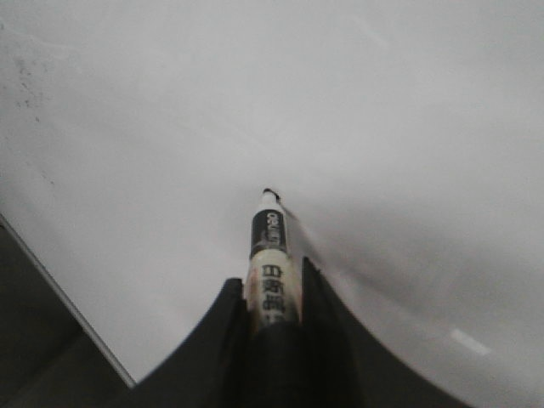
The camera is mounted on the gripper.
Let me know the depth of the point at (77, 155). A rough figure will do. 13 inches.
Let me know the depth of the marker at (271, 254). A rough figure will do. 6 inches.
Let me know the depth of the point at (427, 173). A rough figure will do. 6 inches.
